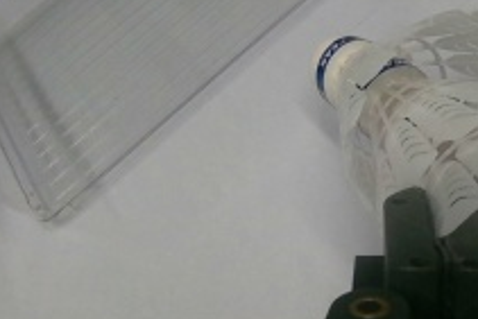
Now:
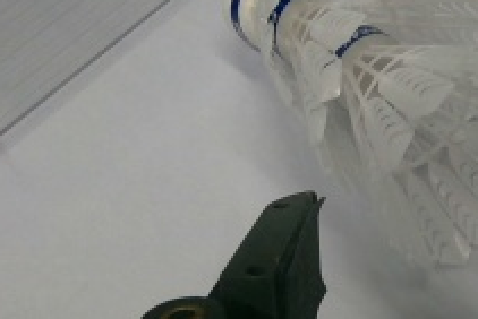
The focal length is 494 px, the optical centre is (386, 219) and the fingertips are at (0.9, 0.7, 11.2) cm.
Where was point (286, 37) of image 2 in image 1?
[371, 106]
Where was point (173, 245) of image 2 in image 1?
[246, 310]
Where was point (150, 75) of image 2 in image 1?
[236, 122]
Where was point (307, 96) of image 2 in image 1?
[386, 179]
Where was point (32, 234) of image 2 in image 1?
[124, 281]
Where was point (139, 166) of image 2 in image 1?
[221, 219]
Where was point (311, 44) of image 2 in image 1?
[406, 125]
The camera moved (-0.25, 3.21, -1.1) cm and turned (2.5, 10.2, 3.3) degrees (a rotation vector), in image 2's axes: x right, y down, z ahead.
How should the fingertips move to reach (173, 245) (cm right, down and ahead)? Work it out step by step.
Match in image 1: (246, 310)
Lens distortion: small
Corrected for the turn = (246, 310) rotated by (-2.5, -10.2, -3.3) degrees = (150, 351)
Shift in y = 351 - 245 = 106 px
Pixels from centre = 351 - 219 = 132 px
Depth = (focal length * move down - pixels from centre * move ahead) / shift = (494 * 3.21 - 132 * (-1.1)) / 106 = (1585.74 - (-145.2)) / 106 = 1730.94 / 106 = 16.3 cm
Right of the camera = (x - centre x) * depth / focal length = (173 - 386) * 16.3 / 494 = -7.0 cm
Down from the camera = (y - centre y) * depth / focal length = (245 - 219) * 16.3 / 494 = 0.9 cm
Offset = (right, down, depth) - fingertips = (-7.0, 0.9, 16.3) - (0.9, 0.7, 11.2) = (-7.9, 0.2, 5.1) cm
Between the fingers? no
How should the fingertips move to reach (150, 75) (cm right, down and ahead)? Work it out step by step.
Match in image 1: (236, 122)
Lens distortion: small
Corrected for the turn = (236, 122) rotated by (-2.5, -10.2, -3.3) degrees = (130, 150)
Shift in y = 150 - 75 = 75 px
Pixels from centre = 150 - 219 = -69 px
Depth = (focal length * move down - pixels from centre * move ahead) / shift = (494 * 3.21 - (-69) * (-1.1)) / 75 = (1585.74 - 75.9) / 75 = 1509.84 / 75 = 20.1 cm
Right of the camera = (x - centre x) * depth / focal length = (150 - 386) * 20.1 / 494 = -9.6 cm
Down from the camera = (y - centre y) * depth / focal length = (75 - 219) * 20.1 / 494 = -5.9 cm
Offset = (right, down, depth) - fingertips = (-9.6, -5.9, 20.1) - (0.9, 0.7, 11.2) = (-10.5, -6.6, 8.9) cm
Between the fingers? no
